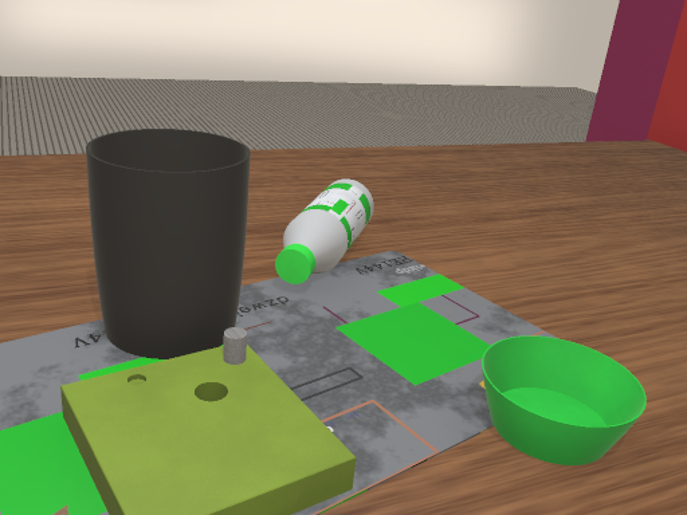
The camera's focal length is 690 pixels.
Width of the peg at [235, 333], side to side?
Roughly 1.4cm
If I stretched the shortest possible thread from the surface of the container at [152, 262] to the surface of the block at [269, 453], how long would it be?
Roughly 2.5cm
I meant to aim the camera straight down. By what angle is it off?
Roughly 66 degrees
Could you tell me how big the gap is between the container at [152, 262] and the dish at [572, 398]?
Roughly 17.1cm
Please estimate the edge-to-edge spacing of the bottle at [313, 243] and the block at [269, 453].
Roughly 11.1cm
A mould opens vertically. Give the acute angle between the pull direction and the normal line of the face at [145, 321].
Roughly 85 degrees
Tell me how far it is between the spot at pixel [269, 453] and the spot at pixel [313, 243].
Roughly 23.9cm
